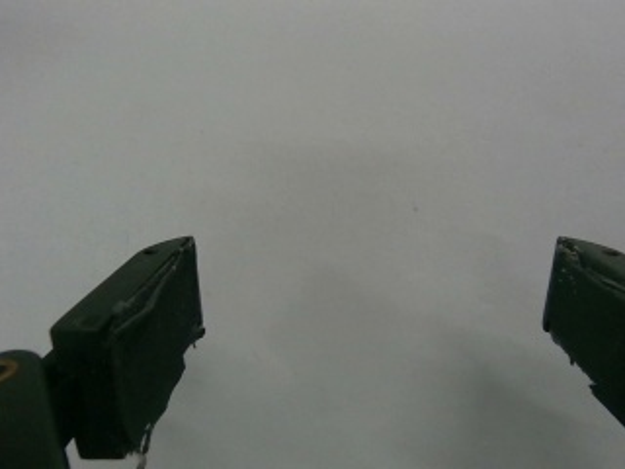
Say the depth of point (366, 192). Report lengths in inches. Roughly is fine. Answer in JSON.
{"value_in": 6}

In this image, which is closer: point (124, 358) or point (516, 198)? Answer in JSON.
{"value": "point (124, 358)"}

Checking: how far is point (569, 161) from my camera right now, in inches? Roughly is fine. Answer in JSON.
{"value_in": 6}

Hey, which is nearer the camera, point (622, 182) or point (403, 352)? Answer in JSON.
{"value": "point (403, 352)"}

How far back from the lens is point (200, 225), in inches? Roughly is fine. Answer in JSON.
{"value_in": 6}

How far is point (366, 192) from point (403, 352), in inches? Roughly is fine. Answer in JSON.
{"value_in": 2}

